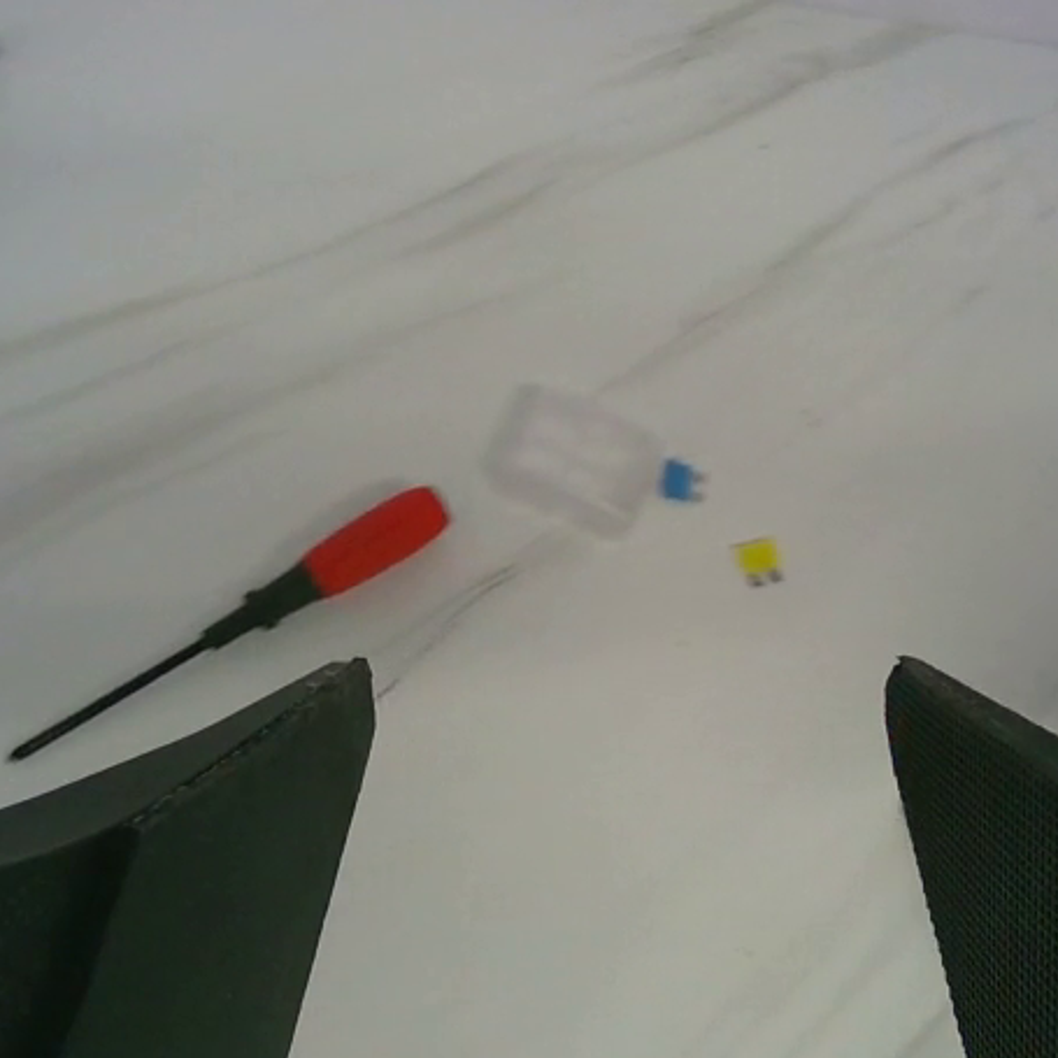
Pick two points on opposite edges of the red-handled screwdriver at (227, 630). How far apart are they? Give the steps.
Actual size ≈ 16.4 cm
Endpoints: (13, 759), (439, 503)
Size in the image = √((439 − 13)² + (759 − 503)²) = 497 px
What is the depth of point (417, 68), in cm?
47.0
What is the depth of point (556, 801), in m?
0.339
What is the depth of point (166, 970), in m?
0.095
